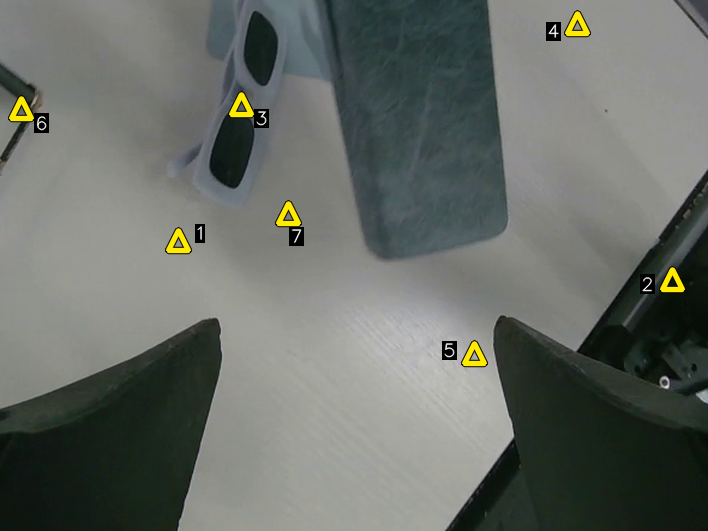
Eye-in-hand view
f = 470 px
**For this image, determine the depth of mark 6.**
The range from the camera to mark 6 is 0.30 meters.

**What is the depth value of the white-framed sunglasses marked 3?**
Seen from the camera, the white-framed sunglasses marked 3 lies at a depth of 0.31 meters.

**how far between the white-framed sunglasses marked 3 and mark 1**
A string stretched from the white-framed sunglasses marked 3 to mark 1 would measure 0.10 meters.

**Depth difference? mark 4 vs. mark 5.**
From the camera, mark 4 is more distant than mark 5 by 0.08 meters.

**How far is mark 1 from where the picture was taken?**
The camera is separated from mark 1 by 0.31 meters.

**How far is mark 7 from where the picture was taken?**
The camera sees mark 7 at a depth of 0.33 meters.

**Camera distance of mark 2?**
In this image, the depth of mark 2 is roughly 0.39 meters.

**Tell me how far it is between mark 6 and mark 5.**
Mark 6 and mark 5 are 0.35 meters apart.

